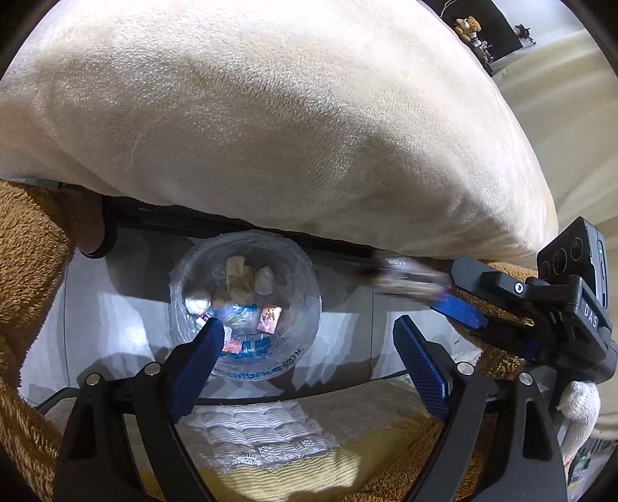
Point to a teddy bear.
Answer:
(467, 27)

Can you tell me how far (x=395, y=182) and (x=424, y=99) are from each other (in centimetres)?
5.9

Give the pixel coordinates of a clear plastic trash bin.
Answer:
(309, 293)

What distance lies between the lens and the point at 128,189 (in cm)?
13.3

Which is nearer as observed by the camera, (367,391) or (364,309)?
(367,391)

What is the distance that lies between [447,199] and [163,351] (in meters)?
0.524

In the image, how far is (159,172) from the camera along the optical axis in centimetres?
11.9

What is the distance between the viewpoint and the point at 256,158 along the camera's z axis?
0.118m

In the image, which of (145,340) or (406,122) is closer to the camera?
(406,122)

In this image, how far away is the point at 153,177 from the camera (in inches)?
4.83

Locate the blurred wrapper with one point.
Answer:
(409,278)

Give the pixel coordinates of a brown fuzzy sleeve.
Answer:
(30,270)

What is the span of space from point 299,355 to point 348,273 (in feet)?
1.023

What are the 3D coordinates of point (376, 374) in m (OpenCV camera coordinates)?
(0.197, 0.347, 0.632)

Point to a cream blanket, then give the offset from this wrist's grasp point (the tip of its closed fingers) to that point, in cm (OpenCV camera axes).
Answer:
(270,115), offset (-1.8, -9.8, -3.9)

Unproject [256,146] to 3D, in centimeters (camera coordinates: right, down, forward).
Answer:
(-2.7, -5.6, 10.9)

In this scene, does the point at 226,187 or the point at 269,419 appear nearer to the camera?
the point at 226,187

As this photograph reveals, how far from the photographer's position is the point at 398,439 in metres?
0.253

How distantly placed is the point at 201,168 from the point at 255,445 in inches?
12.41

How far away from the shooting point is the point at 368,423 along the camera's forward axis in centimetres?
30.8

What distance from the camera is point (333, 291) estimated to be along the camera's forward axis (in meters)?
0.602

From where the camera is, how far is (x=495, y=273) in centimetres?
9.4
